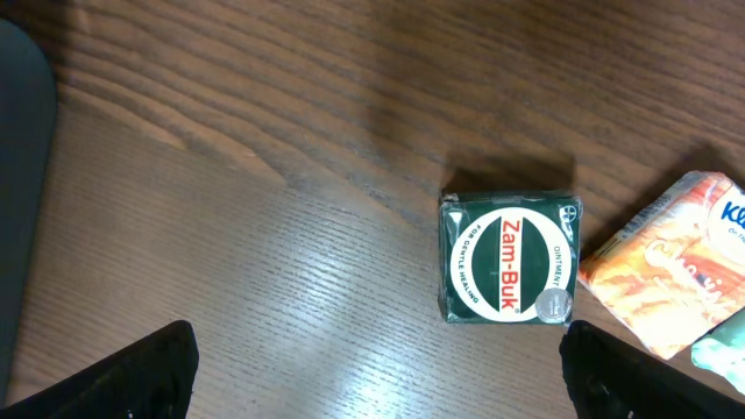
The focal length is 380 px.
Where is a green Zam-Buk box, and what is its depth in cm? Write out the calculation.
Position in the image: (508, 232)
Edge pixels: (440, 257), (577, 257)
Size in pixels = 577 − 440 = 137 px
Physical size ≈ 6.2 cm
Depth = focal length × physical size ÷ size in pixels = 380 × 6.2 ÷ 137 = 17.2 cm
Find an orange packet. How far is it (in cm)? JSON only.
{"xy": [664, 275], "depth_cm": 16.6}
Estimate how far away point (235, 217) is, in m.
0.21
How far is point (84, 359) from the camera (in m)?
0.24
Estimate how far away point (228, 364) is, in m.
0.23
